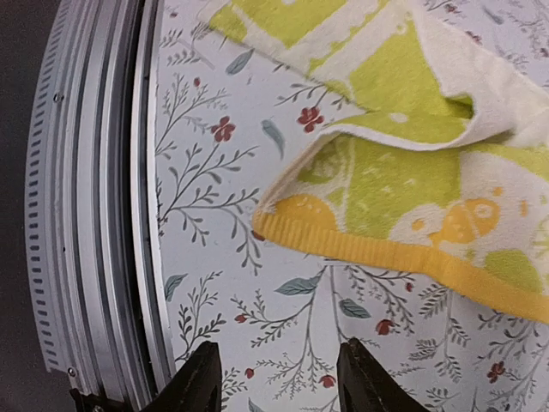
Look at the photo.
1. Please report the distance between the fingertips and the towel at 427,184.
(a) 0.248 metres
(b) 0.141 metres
b
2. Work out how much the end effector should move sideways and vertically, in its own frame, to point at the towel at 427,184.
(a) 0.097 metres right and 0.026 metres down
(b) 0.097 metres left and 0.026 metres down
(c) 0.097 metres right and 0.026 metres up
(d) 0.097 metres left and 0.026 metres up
c
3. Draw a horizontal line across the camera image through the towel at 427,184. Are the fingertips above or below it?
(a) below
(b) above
a
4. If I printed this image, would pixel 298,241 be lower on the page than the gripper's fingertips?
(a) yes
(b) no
b
